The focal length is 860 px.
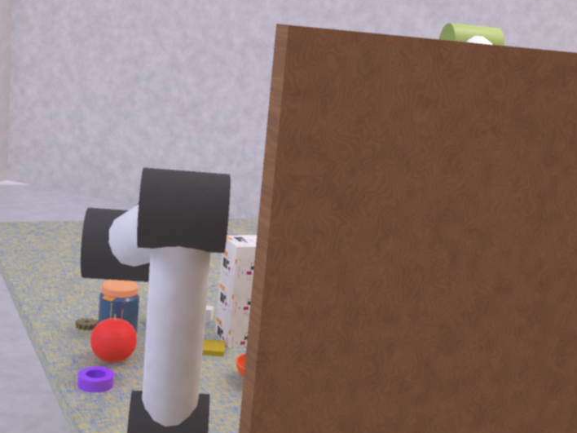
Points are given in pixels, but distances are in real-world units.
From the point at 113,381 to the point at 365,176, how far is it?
0.861m

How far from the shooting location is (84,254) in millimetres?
1029

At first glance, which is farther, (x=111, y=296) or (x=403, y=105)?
(x=111, y=296)

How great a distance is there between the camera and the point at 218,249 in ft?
3.064

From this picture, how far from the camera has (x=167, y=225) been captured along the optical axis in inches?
35.69

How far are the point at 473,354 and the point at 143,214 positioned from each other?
37.5cm

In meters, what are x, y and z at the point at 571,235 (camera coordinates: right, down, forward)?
(0.242, 0.016, 0.735)

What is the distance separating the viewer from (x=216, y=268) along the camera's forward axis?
2.042 meters

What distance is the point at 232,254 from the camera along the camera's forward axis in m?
1.546

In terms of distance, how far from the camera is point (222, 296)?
159.4 cm

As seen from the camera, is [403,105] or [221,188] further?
[221,188]

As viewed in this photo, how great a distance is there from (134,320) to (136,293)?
4.8 centimetres

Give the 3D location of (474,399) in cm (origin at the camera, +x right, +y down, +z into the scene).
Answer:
(15.9, 15.5, 73.3)

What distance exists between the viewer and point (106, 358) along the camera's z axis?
4.705 feet

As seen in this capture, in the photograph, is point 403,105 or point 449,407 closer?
point 403,105

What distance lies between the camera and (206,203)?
0.908 meters

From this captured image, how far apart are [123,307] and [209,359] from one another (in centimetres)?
18.1
